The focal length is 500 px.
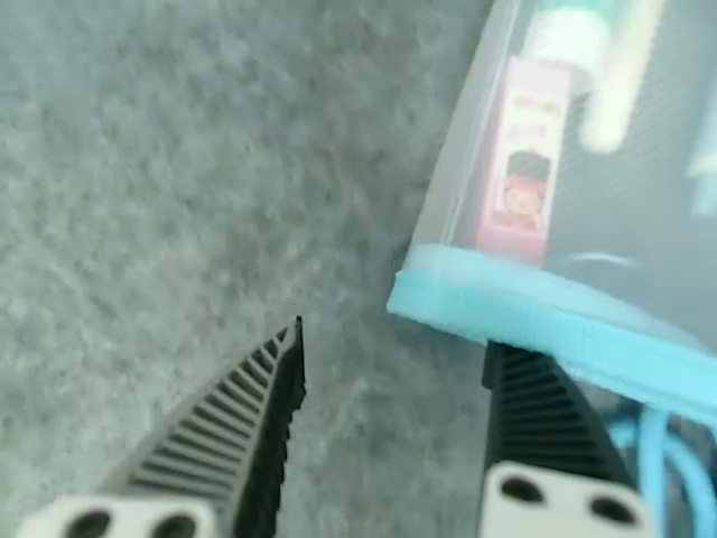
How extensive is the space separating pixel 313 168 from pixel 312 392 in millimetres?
58

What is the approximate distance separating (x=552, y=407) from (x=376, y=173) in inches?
2.68

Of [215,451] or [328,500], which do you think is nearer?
[215,451]

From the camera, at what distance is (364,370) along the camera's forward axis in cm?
12.9

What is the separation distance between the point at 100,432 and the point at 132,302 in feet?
0.121

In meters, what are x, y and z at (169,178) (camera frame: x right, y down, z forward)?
(-0.050, -0.025, 0.135)

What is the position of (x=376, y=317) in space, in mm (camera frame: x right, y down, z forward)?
(5, 12, 129)

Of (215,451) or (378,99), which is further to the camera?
(378,99)

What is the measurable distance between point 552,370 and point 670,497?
5.2 cm

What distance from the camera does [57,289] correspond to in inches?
5.47

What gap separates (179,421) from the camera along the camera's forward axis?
0.092 meters

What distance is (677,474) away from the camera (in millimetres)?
123

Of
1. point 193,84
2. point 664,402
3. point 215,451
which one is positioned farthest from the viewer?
point 193,84

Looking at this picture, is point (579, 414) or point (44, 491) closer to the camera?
point (579, 414)

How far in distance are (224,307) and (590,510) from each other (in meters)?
0.095

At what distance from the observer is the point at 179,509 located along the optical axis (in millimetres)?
70

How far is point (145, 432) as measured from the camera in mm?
137

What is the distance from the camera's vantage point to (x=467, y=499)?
5.00 inches

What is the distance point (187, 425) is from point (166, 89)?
0.293ft

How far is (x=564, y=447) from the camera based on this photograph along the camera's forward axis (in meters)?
0.086

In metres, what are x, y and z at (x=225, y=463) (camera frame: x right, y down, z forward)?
(-0.022, 0.031, 0.084)

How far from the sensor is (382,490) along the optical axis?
0.129 m

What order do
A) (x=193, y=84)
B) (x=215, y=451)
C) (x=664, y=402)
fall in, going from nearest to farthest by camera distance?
1. (x=215, y=451)
2. (x=664, y=402)
3. (x=193, y=84)
